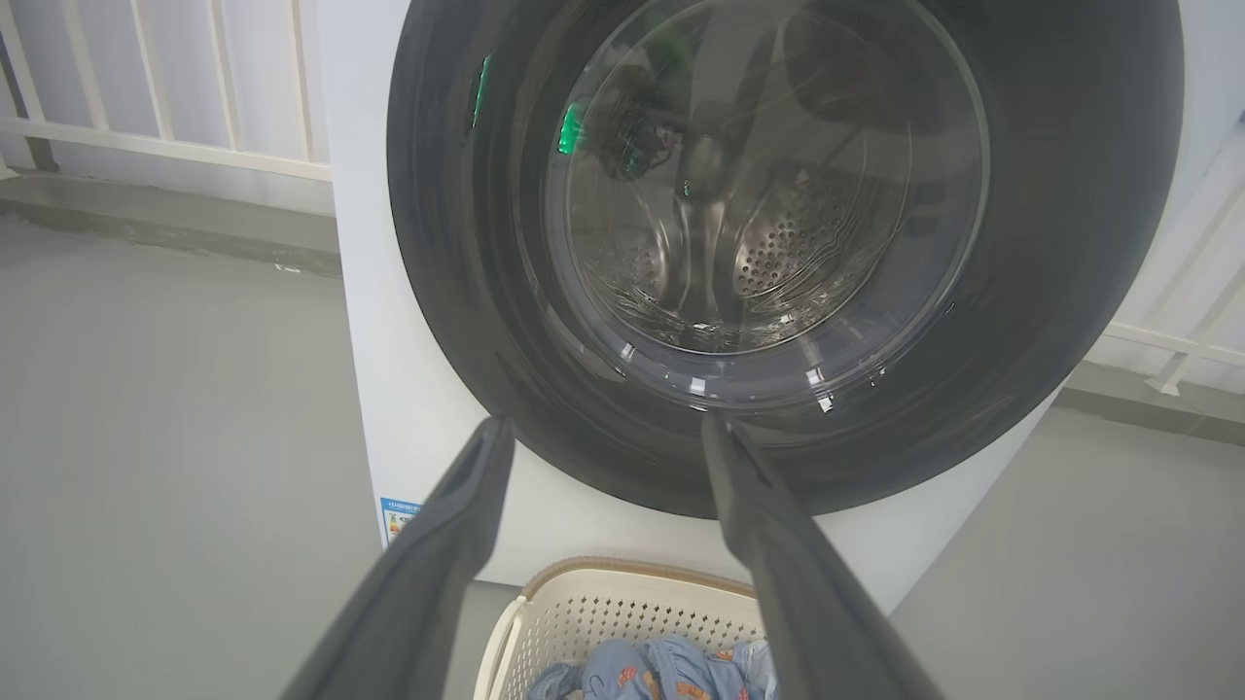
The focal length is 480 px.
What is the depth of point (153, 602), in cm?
49.3
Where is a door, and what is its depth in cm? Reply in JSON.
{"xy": [467, 292], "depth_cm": 34.4}
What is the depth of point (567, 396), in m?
0.388
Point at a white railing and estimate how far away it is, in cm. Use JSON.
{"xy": [162, 142], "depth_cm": 118.1}
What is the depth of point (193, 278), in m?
1.138
